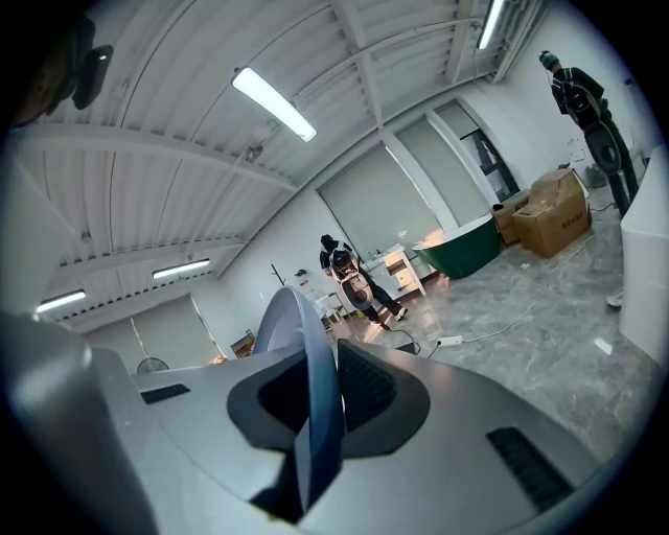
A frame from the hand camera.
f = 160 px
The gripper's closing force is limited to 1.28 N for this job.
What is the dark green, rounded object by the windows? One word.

Bathtub

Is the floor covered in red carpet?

No, the floor is grey and looks like marble.

How much distance separates the camera from the spot seen at [314, 387]?

The spot seen at [314, 387] is at a depth of 0.2 feet.

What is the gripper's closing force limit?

1.28 N

Tell me the distance from the camera to the spot at pixel [469, 179].

From where the picture was taken, the spot at pixel [469, 179] is about 6.6 feet away.

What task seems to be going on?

Handling a curved, pale blue item

